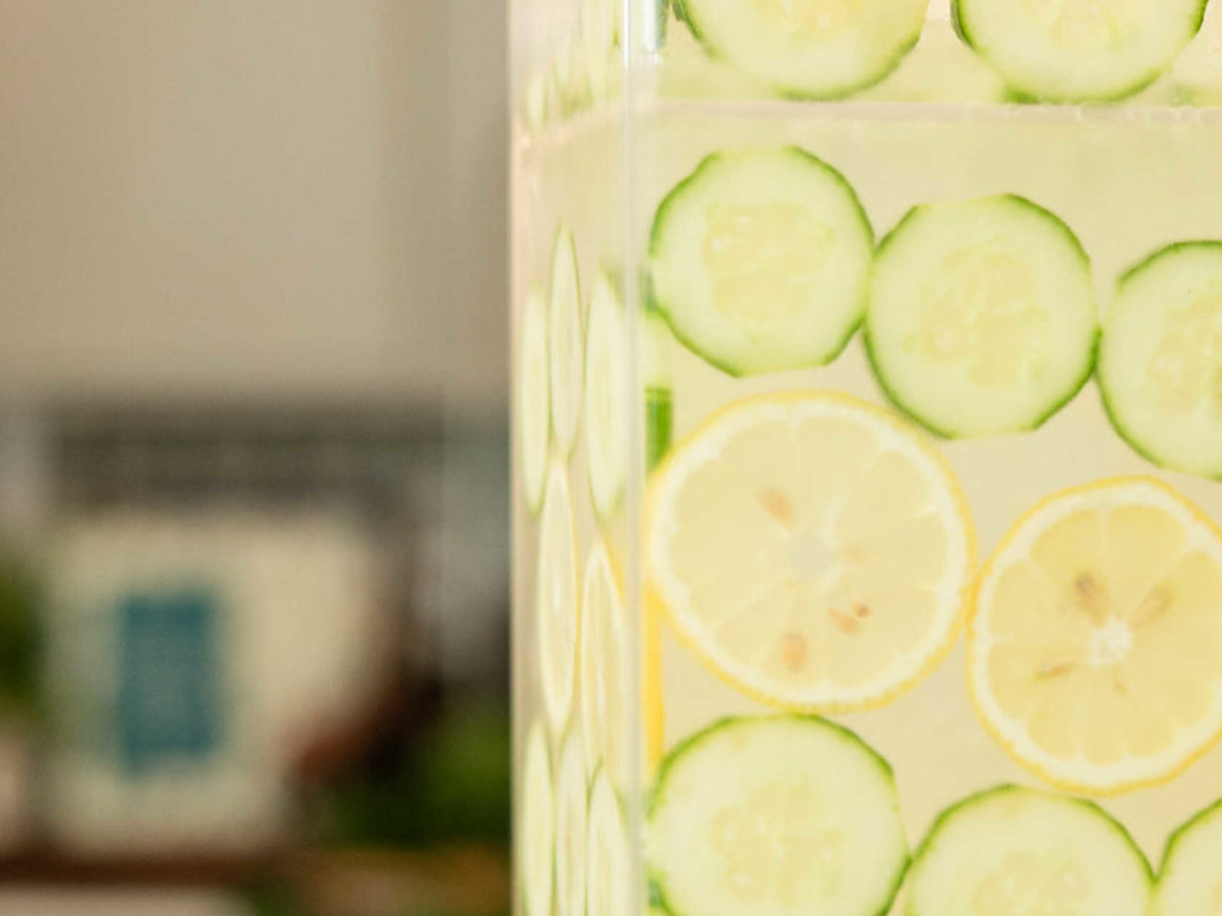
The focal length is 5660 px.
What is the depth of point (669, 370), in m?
1.02
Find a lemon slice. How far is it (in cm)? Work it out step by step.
Position in the image: (810, 549)
Edges: (672, 453), (944, 642)
Size in pixels = √((944 - 672)² + (642 - 453)²) = 331 px
Physical size ≈ 6.0 cm
Distance from the camera = focal length × physical size / size in pixels = 5660 × 6.0 / 331 = 102.6 cm
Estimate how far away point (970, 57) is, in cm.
102.5
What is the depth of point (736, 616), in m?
1.02
